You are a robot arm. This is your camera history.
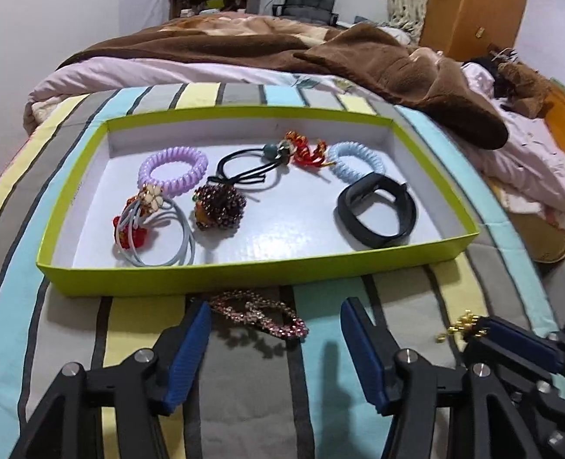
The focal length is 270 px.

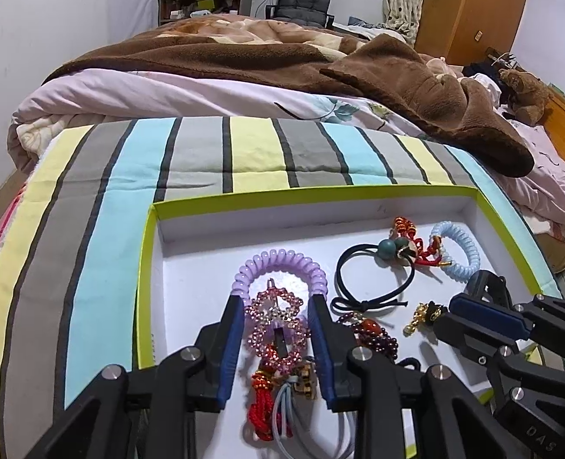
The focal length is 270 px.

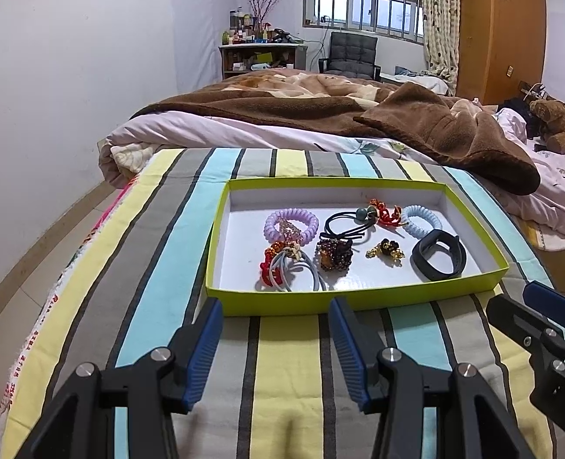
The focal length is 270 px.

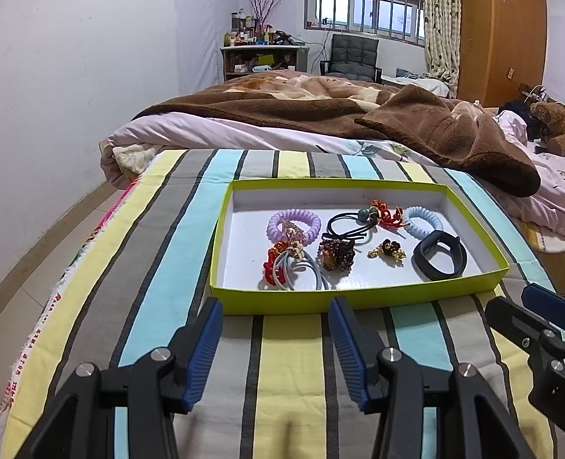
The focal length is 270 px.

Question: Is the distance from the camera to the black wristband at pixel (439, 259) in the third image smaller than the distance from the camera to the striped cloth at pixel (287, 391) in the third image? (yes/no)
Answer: No

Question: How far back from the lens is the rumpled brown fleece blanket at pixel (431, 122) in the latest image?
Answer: Close to 24.1 in.

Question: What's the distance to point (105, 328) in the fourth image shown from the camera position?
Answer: 6.7 in.

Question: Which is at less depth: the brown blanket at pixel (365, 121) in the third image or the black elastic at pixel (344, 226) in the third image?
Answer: The black elastic is in front.

